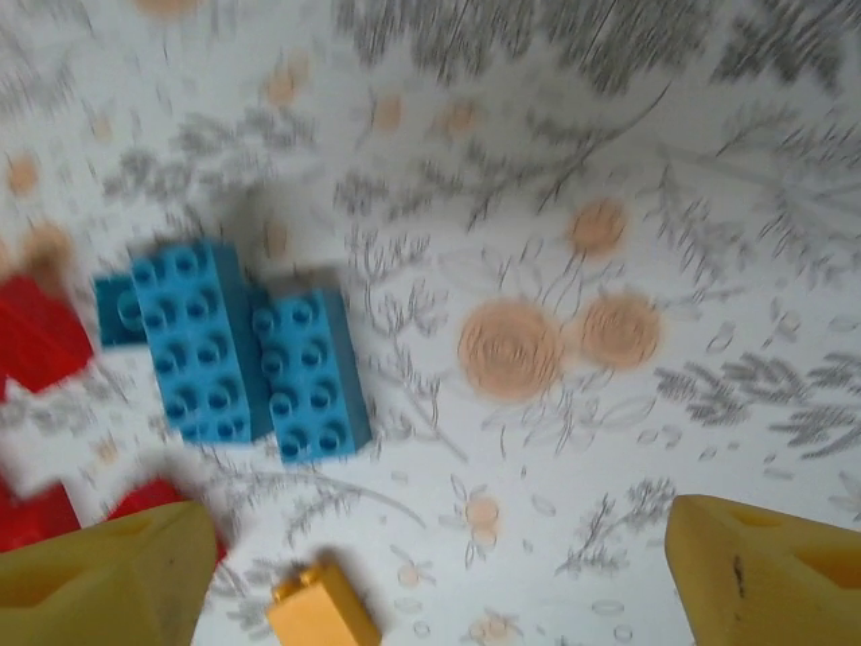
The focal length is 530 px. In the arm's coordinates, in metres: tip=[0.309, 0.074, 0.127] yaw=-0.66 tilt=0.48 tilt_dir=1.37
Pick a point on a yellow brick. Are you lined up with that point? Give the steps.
Yellow brick: at (324, 613)
Going straight down, the gripper lands at: (503, 411)
Offset right in the picture ≈ -0.071 m
Offset up in the picture ≈ -0.080 m
Picture right, in the arm's axes = (cos(yaw), sin(yaw)) = (cos(-0.66), sin(-0.66)) = (0.790, -0.613)
Picture up, in the arm's axes = (-sin(yaw), cos(yaw)) = (0.613, 0.790)
Move = offset right × picture right + offset up × picture up = -0.071 × (0.790, -0.613) + (-0.080) × (0.613, 0.790) = (-0.105, -0.020) m
New position = tip + move = (0.309, 0.074) + (-0.105, -0.020) = (0.204, 0.054) m
Distance to move = √((-0.105)² + (-0.020)²) = 0.107 m
Lined up (within 0.02 m)? 0.107 ≥ 0.02, so no
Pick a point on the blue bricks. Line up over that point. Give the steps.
Blue bricks: at (230, 343)
Going straight down, the gripper lands at: (503, 411)
Offset right in the picture ≈ -0.090 m
Offset up in the picture ≈ 0.029 m
Picture right, in the arm's axes = (cos(yaw), sin(yaw)) = (cos(-0.66), sin(-0.66)) = (0.790, -0.613)
Picture up, in the arm's axes = (-sin(yaw), cos(yaw)) = (0.613, 0.790)
Move = offset right × picture right + offset up × picture up = -0.090 × (0.790, -0.613) + 0.029 × (0.613, 0.790) = (-0.053, 0.078) m
New position = tip + move = (0.309, 0.074) + (-0.053, 0.078) = (0.256, 0.152) m
Distance to move = √((-0.053)² + 0.078²) = 0.094 m
Lined up before the move (within 0.02 m)? 0.094 ≥ 0.02, so no
